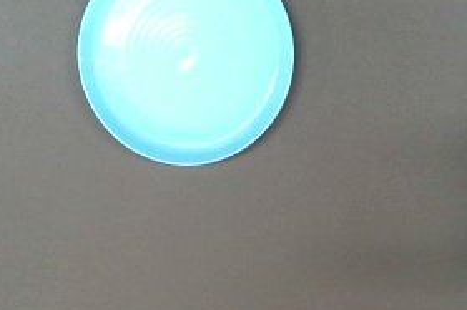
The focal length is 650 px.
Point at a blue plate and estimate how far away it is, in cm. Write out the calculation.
Position in the image: (185, 47)
Opposite edges: (78, 53), (293, 53)
Apparent span = 293 - 78 = 215 px
Actual span ≈ 18.3 cm
Distance from the camera = focal length * actual span / apparent span = 650 * 18.3 / 215 = 55.3 cm
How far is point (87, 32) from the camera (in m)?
0.547
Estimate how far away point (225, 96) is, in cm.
56.1
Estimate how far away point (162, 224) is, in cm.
60.0
